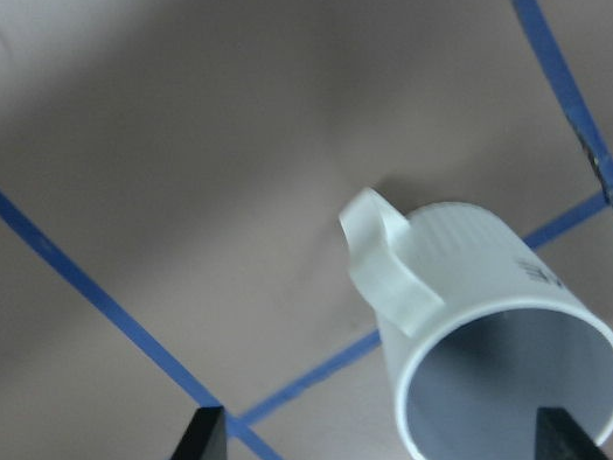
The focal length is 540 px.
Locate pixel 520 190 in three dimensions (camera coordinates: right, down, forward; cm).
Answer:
(11.0, -2.0, 27.2)

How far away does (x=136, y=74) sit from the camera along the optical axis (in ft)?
0.82

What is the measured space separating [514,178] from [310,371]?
15.5cm

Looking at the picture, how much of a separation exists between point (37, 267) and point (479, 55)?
24.3 cm

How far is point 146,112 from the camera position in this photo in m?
0.26

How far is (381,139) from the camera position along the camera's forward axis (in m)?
0.26

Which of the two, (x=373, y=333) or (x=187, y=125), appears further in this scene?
(x=373, y=333)

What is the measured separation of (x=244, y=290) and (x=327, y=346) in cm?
5.8

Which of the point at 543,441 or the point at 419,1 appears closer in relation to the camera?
the point at 543,441

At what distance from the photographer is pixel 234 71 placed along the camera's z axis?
250 mm

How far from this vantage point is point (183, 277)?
0.29 metres

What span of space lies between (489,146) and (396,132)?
1.87 inches

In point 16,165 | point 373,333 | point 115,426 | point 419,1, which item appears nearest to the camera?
point 419,1

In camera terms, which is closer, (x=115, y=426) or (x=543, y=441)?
(x=543, y=441)

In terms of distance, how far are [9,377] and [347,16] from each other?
0.26 metres

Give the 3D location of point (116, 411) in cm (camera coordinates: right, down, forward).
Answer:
(-10.9, 10.5, 31.8)

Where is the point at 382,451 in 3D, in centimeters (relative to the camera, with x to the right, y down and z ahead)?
(4.7, 13.7, 33.3)

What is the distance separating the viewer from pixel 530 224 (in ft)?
0.91

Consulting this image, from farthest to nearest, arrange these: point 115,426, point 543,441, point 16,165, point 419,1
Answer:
point 115,426, point 16,165, point 419,1, point 543,441

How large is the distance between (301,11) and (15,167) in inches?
6.09

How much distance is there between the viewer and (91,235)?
0.28m

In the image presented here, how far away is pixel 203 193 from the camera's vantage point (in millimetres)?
271

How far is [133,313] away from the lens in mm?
295
